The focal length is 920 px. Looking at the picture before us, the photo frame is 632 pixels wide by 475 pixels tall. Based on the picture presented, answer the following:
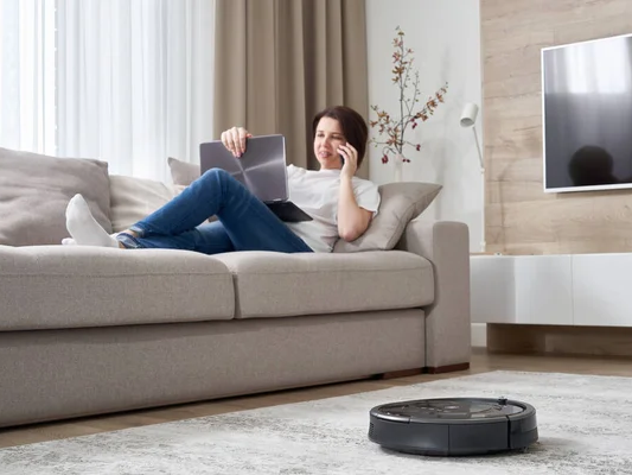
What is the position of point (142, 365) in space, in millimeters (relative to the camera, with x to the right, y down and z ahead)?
(-462, 341, 2462)

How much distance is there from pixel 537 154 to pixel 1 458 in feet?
10.6

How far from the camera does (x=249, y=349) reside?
2.75 m

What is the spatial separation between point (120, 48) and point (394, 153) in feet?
5.46

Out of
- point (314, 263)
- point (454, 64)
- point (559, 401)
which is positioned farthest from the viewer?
point (454, 64)

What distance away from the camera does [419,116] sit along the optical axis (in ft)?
16.5

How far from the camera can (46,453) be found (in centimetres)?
189

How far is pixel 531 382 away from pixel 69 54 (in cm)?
251

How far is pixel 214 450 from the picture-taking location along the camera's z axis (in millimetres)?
1869

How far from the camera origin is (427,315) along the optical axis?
3441 millimetres

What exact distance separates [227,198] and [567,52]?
2087 millimetres

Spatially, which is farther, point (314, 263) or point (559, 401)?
point (314, 263)

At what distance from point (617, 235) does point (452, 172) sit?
1.13 metres

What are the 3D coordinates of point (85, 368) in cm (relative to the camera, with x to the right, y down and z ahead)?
(-58, 33, 233)

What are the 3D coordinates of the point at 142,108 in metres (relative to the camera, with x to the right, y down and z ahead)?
(-0.84, -0.62, 4.46)

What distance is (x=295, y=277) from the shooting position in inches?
113

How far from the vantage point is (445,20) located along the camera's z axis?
511 centimetres

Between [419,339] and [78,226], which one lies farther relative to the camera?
[419,339]

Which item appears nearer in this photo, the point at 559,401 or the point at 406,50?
the point at 559,401

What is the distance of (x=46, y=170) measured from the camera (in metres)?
3.26

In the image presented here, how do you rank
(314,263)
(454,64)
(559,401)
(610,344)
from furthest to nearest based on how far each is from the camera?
(454,64)
(610,344)
(314,263)
(559,401)

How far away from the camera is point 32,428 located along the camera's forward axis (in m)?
2.27

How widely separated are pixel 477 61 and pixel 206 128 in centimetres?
150
